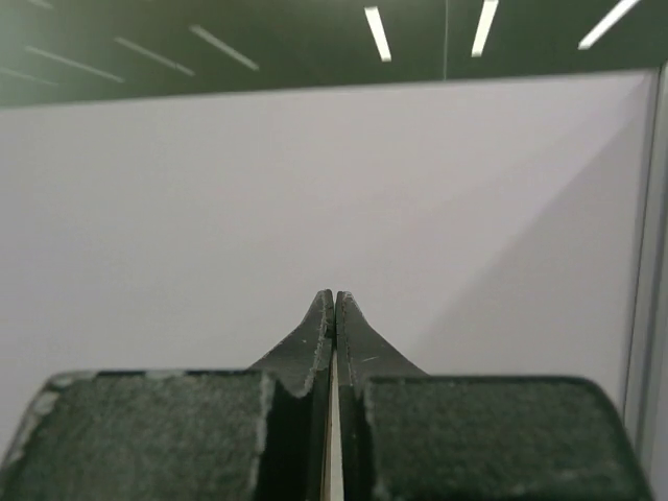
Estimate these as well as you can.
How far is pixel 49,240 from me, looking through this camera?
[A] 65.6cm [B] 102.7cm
[A] 65.6cm
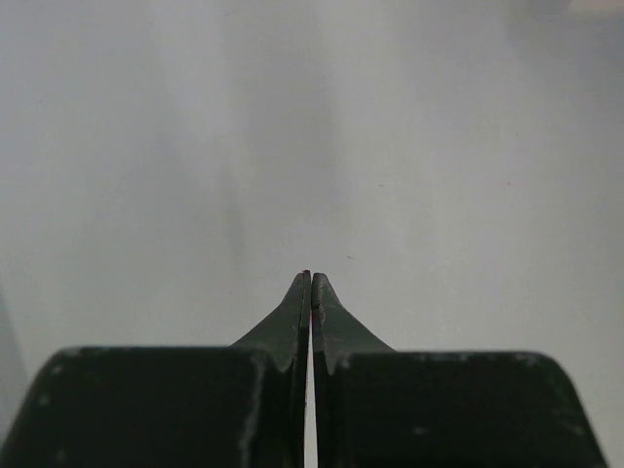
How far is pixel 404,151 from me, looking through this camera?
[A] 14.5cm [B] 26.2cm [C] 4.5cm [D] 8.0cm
[B] 26.2cm
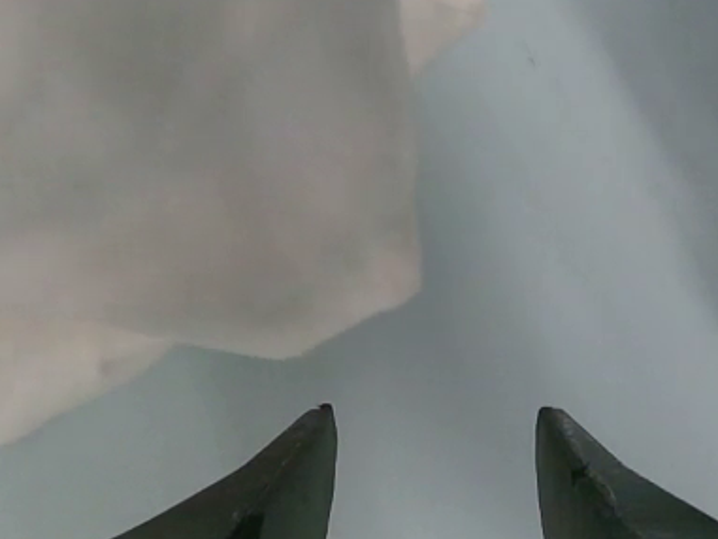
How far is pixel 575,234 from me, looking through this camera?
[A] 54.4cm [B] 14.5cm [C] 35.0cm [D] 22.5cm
[D] 22.5cm
